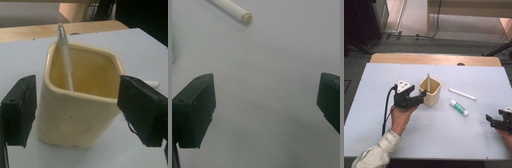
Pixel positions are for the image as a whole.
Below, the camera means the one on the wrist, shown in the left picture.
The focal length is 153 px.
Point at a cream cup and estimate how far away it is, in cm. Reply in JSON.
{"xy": [78, 105], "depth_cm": 13.1}
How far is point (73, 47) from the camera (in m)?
0.18
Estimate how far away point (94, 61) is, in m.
0.19
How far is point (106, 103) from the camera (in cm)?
12.9
